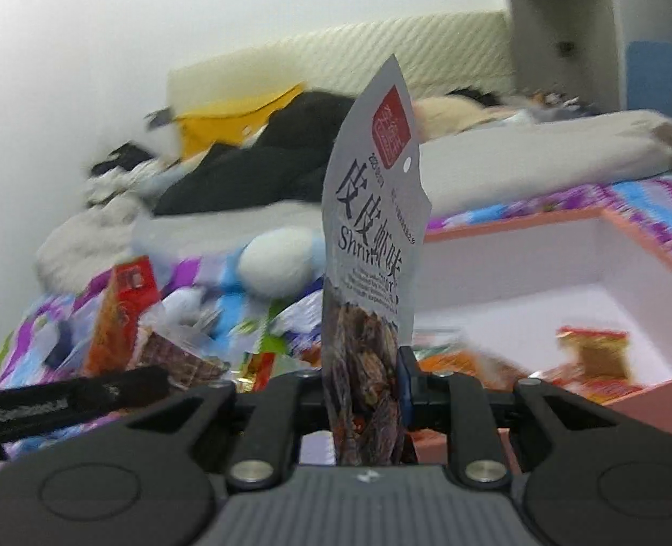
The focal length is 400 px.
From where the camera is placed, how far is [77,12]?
4.989 feet

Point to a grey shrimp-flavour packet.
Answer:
[375,230]

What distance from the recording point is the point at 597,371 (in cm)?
34.4

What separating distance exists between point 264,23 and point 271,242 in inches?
66.73

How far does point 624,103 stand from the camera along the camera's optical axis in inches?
56.62

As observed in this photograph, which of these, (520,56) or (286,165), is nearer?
(286,165)

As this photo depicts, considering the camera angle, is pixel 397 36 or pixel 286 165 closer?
pixel 286 165

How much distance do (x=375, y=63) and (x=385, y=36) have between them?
154 millimetres

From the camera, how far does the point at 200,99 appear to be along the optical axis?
6.019 ft

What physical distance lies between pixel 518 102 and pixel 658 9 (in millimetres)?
1092

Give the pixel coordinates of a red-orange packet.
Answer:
(122, 310)

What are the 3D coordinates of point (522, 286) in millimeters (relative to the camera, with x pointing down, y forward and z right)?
(19, 498, 251)

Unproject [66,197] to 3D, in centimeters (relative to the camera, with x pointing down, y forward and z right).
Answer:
(-33.7, 154.0, -127.6)

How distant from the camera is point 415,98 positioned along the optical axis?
1839 mm

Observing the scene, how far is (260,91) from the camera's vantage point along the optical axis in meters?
1.82

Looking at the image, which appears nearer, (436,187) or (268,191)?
(436,187)

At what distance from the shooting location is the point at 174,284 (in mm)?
660

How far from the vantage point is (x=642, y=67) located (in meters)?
1.23

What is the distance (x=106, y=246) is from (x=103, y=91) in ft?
5.20
